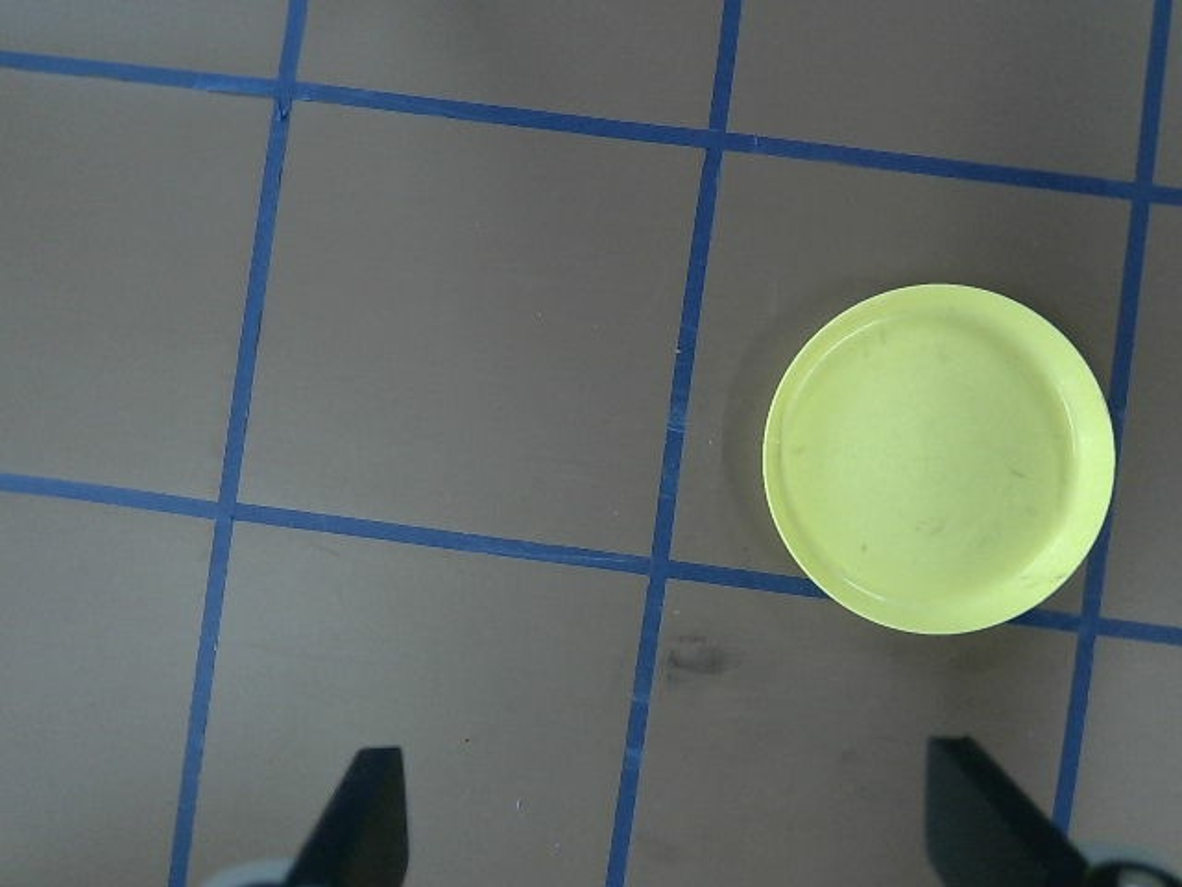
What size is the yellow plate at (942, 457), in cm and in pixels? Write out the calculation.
Real span ≈ 18.6 cm
Edge pixels: (761, 460), (1114, 460)
Span in pixels = 1114 - 761 = 353 px
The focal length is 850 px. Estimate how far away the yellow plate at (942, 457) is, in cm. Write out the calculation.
Depth = focal length · real span / span in pixels = 850 · 18.6 / 353 = 44.8 cm
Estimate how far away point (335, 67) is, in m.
0.475
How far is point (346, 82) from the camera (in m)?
0.475
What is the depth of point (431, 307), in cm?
47.4
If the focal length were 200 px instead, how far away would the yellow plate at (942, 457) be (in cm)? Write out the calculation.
Depth = focal length · real span / span in pixels = 200 · 18.6 / 353 = 10.5 cm
